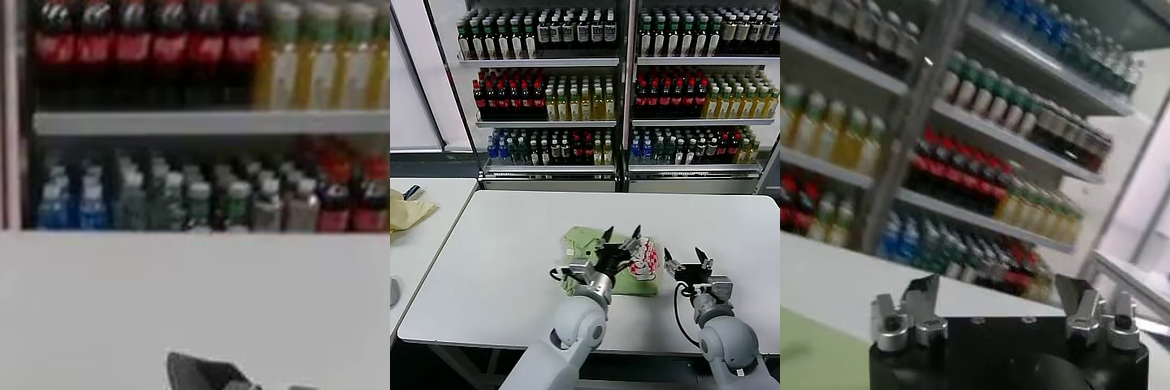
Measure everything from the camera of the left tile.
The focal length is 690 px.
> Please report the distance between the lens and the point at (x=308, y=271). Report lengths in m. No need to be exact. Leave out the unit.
0.50
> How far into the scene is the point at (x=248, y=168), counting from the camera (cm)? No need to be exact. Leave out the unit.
156
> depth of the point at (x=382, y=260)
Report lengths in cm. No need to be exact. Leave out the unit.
53
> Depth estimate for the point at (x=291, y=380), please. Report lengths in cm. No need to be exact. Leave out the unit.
37
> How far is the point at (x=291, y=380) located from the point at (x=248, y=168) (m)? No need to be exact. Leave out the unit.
1.20
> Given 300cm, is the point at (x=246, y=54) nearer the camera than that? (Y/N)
Y.
